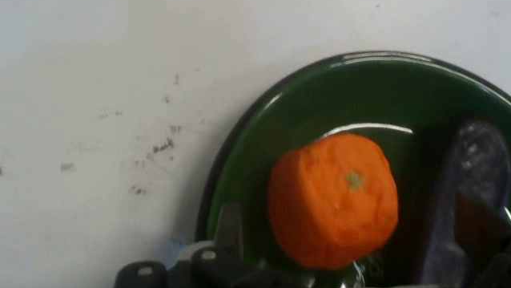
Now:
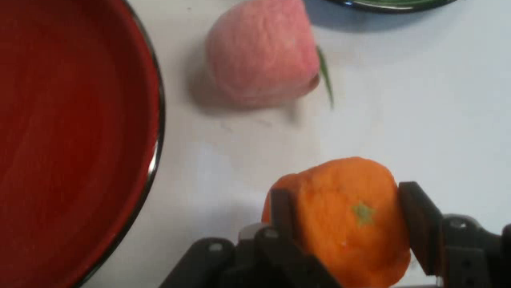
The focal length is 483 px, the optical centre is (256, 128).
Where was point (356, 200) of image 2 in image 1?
moved
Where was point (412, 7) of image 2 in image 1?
out of view
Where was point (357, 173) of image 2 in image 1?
moved
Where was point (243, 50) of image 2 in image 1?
out of view
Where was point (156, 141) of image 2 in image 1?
out of view
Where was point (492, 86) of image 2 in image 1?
out of view
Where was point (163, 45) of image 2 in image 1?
out of view
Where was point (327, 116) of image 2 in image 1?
out of view
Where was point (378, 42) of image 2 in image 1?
out of view
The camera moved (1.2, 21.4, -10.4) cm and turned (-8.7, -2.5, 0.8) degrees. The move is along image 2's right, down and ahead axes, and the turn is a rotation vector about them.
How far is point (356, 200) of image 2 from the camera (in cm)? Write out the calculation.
In image 1: it moved, so can't triangulate
Depth ≈ 17.0 cm
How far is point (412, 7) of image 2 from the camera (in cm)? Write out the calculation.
In image 1: out of view, so can't triangulate
Depth ≈ 32.6 cm
